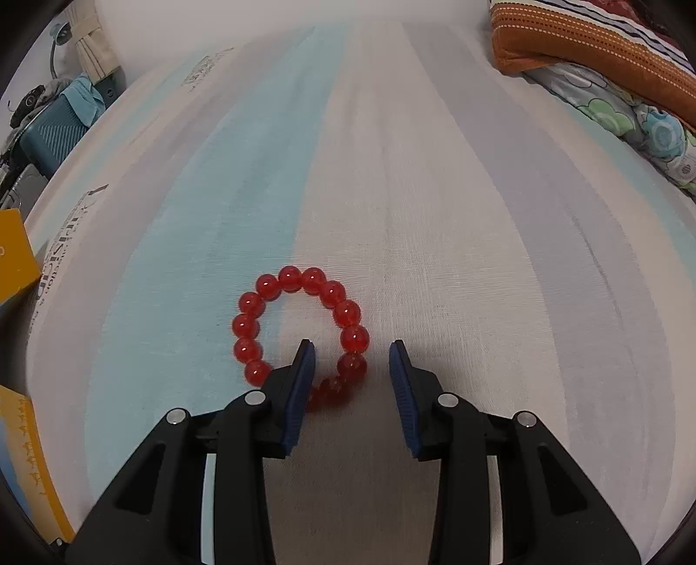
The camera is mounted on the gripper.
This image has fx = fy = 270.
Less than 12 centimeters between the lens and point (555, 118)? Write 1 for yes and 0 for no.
0
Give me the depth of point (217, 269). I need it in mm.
153 millimeters.
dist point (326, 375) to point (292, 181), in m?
roughly 0.146 meters
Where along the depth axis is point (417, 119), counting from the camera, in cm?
Looks like 23.9 centimeters.
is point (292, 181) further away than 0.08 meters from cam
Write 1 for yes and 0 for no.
1
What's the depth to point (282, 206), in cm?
Somewhere near 17.8 centimeters.
